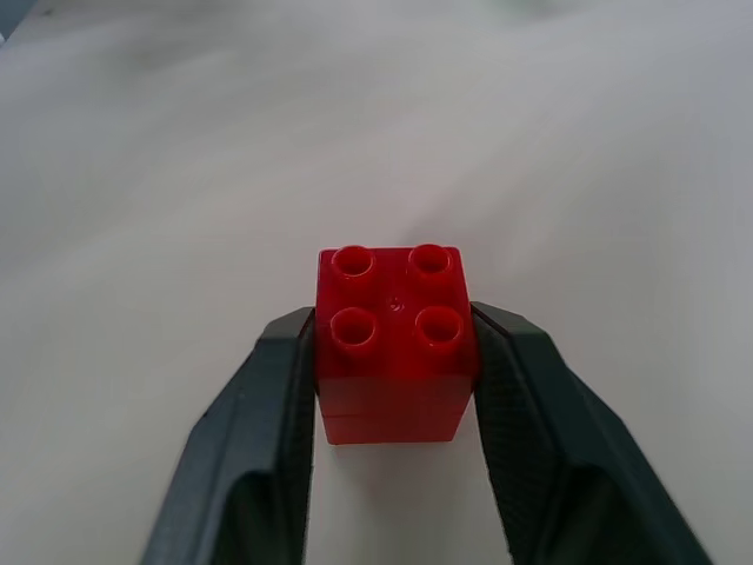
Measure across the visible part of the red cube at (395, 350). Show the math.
Physical size ~ 4.4 cm
Endpoints: (394, 248), (397, 442)
Size in pixels = sqrt((397 - 394)**2 + (442 - 248)**2) = 194 px
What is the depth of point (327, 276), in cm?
9.3
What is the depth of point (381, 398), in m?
0.088
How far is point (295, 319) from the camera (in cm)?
8.6
